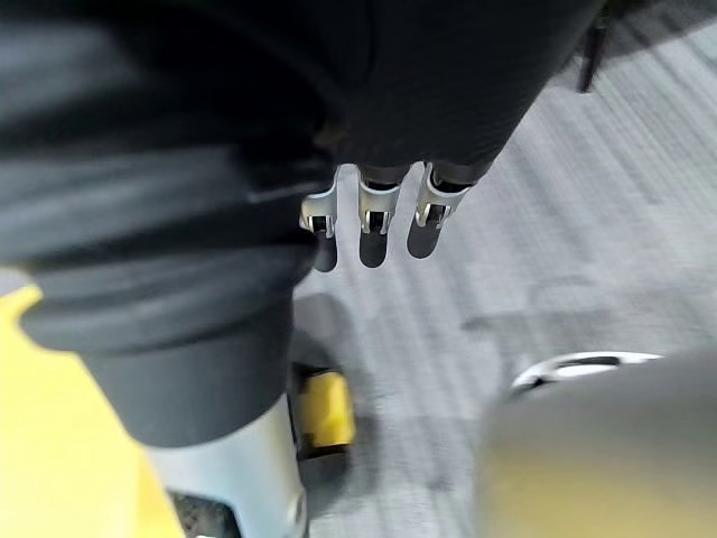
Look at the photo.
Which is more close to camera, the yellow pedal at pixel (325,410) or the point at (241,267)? the point at (241,267)
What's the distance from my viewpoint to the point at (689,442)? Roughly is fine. about 132 millimeters
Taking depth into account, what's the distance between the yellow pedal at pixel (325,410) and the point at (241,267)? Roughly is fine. about 553 millimeters
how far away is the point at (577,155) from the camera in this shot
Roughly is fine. about 573 millimeters
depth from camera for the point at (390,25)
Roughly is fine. about 45 millimeters
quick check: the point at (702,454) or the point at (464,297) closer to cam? the point at (702,454)
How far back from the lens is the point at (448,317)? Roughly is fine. about 584 millimeters
